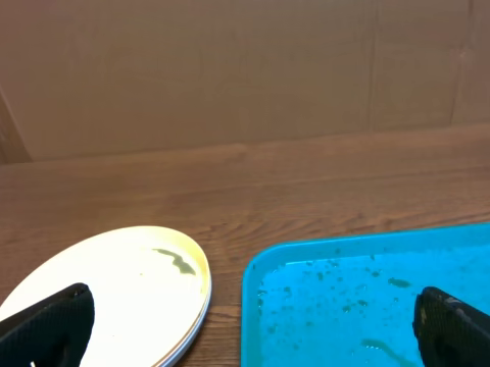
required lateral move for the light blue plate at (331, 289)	right
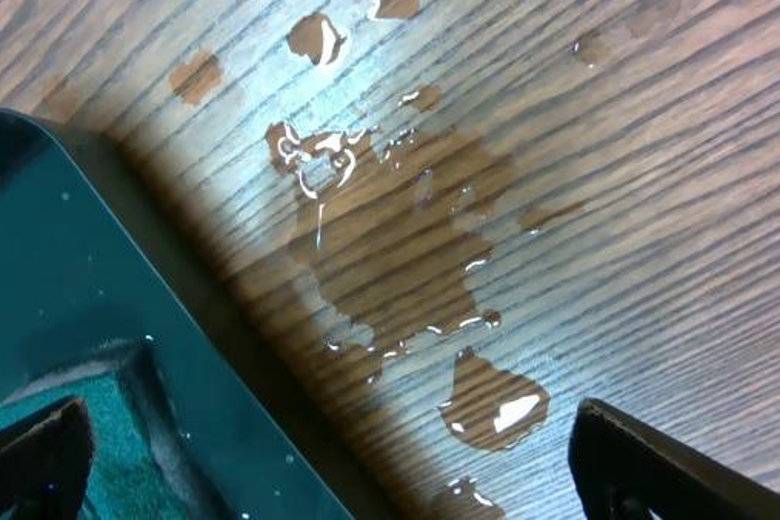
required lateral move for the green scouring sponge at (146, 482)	left
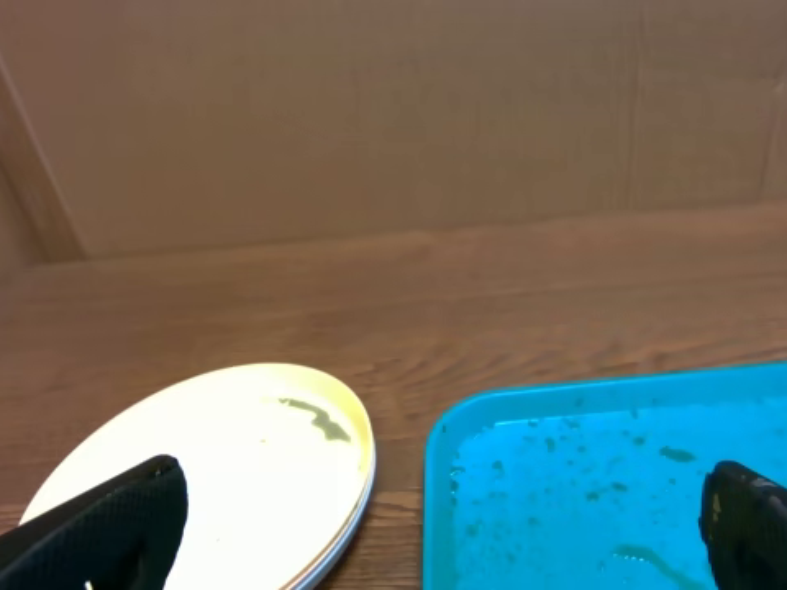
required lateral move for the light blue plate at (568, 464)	right
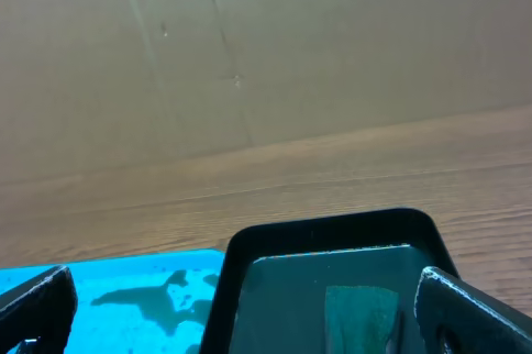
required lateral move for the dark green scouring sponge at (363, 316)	right
